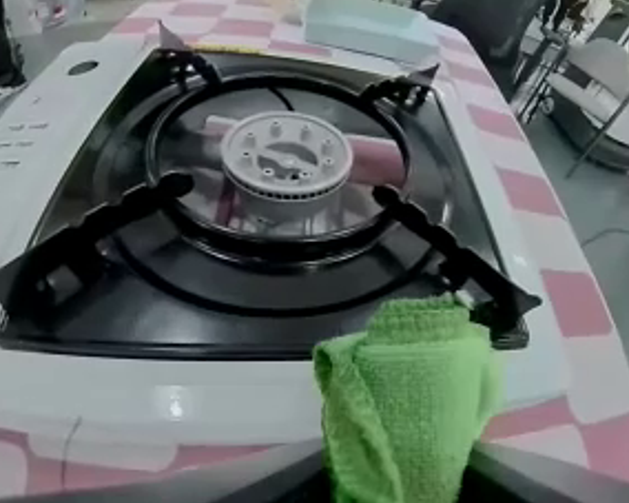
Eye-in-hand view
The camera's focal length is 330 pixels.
Operator: Is the silver-capped burner at (289, 158) or the cloth at (397, 437) the nearer one? Format: JSON
Robot: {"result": "cloth"}
Operator: Depth of the spot at (353, 103) from the viewer? Report lengths in mm. No need to be exact. Format: JSON
Robot: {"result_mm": 201}
Operator: The spot at (362, 417) and the spot at (171, 397): which one is nearer to the camera? Format: JSON
Robot: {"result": "spot at (362, 417)"}
Operator: What's the depth to the spot at (297, 322)? Report lengths in mm. No need to be exact. Format: JSON
Robot: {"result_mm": 117}
Operator: How far into the scene is the spot at (621, 191), counting from the camera? Report lengths in mm. No need to be exact. Format: JSON
Robot: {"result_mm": 1641}
